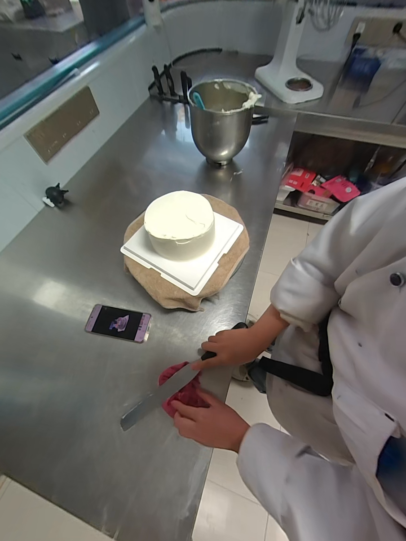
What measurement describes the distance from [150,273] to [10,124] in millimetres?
608

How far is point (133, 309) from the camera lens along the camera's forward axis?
0.535 meters

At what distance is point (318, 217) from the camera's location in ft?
4.977

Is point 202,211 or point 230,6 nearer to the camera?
point 202,211

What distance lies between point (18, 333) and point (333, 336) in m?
1.123

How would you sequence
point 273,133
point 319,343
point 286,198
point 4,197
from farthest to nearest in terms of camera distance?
point 286,198 → point 273,133 → point 4,197 → point 319,343

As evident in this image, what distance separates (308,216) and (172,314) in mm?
1464

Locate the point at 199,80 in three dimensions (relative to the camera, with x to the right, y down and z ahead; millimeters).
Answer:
(-21, -1047, 1101)

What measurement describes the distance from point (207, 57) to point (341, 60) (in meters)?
0.769

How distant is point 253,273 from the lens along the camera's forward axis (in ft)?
1.928

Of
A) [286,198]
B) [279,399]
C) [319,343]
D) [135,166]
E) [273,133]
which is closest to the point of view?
[319,343]

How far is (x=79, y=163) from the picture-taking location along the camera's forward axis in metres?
0.804

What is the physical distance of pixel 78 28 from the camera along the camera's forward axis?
4.315ft

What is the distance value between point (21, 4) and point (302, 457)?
108.37 inches

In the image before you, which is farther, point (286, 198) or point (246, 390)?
point (286, 198)

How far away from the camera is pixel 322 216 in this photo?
149.8 centimetres

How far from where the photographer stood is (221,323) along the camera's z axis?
52.0 centimetres

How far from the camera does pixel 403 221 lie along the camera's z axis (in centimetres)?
19.5

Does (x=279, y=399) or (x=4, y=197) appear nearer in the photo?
(x=279, y=399)

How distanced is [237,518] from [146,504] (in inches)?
37.05

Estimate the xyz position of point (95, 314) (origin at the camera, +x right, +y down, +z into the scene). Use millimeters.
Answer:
(-282, 116, 524)

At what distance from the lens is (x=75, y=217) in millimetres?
816

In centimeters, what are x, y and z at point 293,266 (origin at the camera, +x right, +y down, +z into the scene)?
(15.9, -0.8, 35.1)
